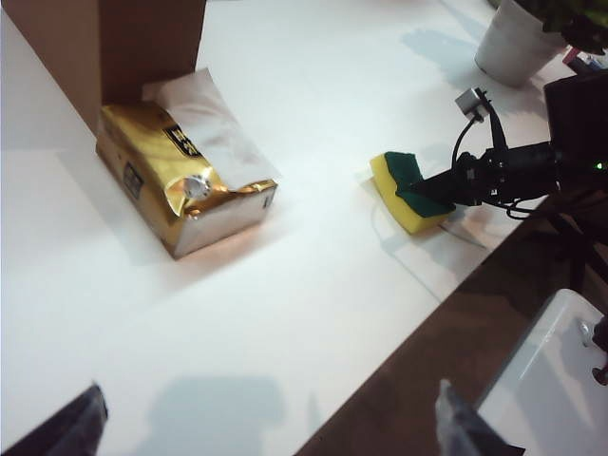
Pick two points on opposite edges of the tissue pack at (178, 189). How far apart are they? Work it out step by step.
Actual size ≈ 14.9 cm
Edge pixels: (97, 136), (240, 229)
Size in pixels = √((240 − 97)² + (229 − 136)²) = 171 px
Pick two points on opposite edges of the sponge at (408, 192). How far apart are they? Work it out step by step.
Actual size ≈ 10.6 cm
Edge pixels: (379, 154), (434, 225)
Size in pixels = √((434 − 379)² + (225 − 154)²) = 90 px
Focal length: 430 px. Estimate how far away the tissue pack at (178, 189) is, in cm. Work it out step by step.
Distance = focal length × actual size / size in pixels = 430 × 14.9 / 171 = 37.5 cm
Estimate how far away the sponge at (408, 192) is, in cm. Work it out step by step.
Distance = focal length × actual size / size in pixels = 430 × 10.6 / 90 = 50.6 cm
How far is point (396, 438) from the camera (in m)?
1.150
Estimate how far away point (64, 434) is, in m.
0.081
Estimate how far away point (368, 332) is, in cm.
39.5
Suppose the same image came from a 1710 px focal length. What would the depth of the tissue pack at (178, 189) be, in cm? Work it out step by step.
Distance = focal length × actual size / size in pixels = 1710 × 14.9 / 171 = 149.0 cm
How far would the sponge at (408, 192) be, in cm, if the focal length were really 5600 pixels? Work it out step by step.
Distance = focal length × actual size / size in pixels = 5600 × 10.6 / 90 = 659.6 cm
